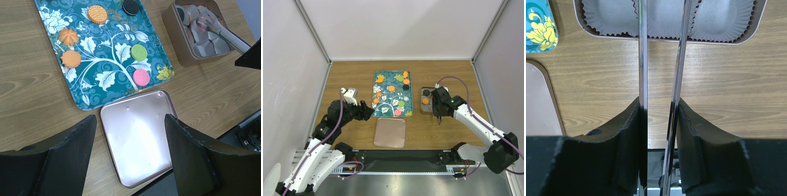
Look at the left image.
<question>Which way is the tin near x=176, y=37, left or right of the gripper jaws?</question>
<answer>right</answer>
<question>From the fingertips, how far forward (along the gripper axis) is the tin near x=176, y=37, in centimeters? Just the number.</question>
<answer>34</answer>
